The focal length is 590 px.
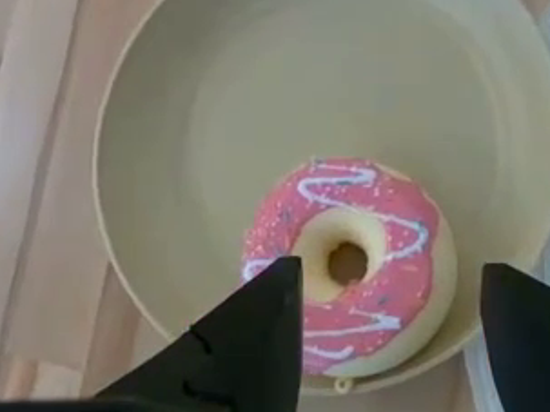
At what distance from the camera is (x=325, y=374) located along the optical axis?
0.214 meters

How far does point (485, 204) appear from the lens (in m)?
0.232

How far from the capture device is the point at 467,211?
0.762 ft

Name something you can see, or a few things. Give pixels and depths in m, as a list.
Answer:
- pink donut [349,260]: 0.225 m
- cream plate [231,51]: 0.274 m

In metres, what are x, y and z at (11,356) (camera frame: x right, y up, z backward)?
(-0.123, -0.071, -0.296)

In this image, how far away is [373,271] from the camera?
0.210 metres

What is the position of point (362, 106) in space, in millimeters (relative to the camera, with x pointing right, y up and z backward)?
(38, 44, -253)

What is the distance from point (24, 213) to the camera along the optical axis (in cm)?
30.3

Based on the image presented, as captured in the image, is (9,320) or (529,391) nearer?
(529,391)

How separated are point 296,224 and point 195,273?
0.058 metres

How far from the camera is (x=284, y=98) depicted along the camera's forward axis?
26.5 cm

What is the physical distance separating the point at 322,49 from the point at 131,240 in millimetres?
117

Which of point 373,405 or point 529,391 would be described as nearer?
point 529,391

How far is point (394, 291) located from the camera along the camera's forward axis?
0.666 ft

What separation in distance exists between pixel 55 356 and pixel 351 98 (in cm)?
18.1

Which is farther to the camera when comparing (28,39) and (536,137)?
(28,39)

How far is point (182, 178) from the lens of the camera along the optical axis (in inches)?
10.67

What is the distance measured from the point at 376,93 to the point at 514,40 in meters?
0.061
